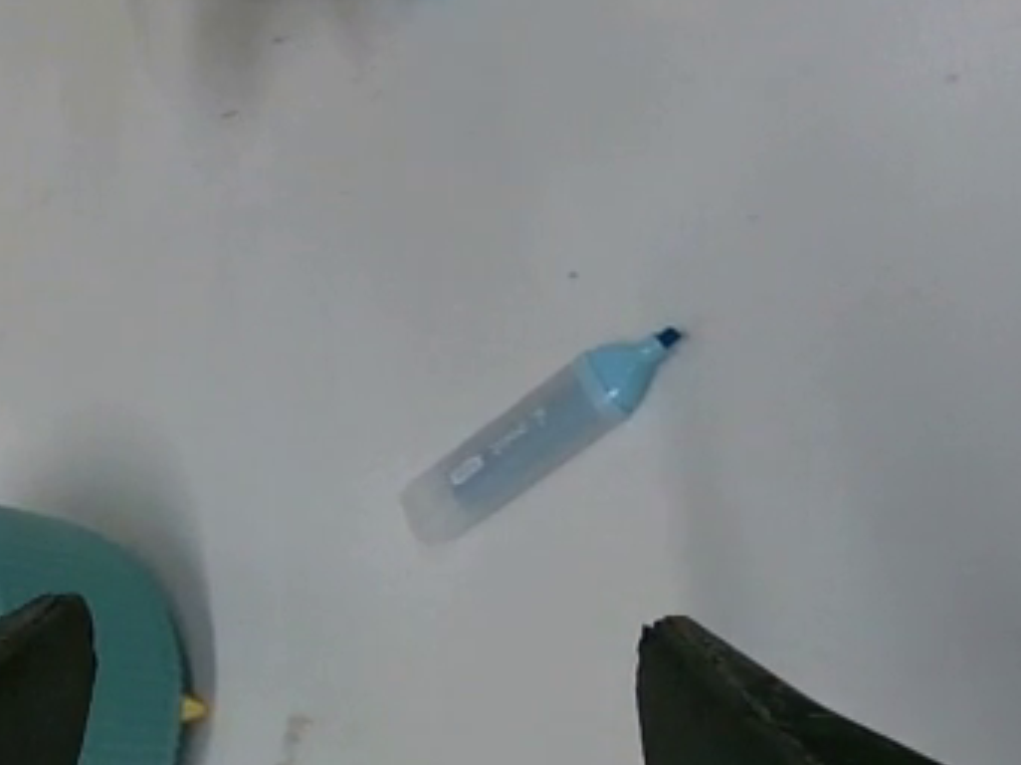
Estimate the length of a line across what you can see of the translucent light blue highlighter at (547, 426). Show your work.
Physical size: about 11.0 cm
Opposite edges: (409, 524), (682, 332)
Size in pixels = sqrt((682 - 409)^2 + (524 - 332)^2) = 334 px
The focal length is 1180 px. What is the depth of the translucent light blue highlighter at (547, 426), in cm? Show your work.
Depth = focal length * physical size / size in pixels = 1180 * 11.0 / 334 = 38.9 cm
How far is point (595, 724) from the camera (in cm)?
34.3
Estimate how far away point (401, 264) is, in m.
0.42
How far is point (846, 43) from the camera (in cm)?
33.5
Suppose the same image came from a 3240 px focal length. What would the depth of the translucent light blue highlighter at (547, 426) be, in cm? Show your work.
Depth = focal length * physical size / size in pixels = 3240 * 11.0 / 334 = 106.7 cm
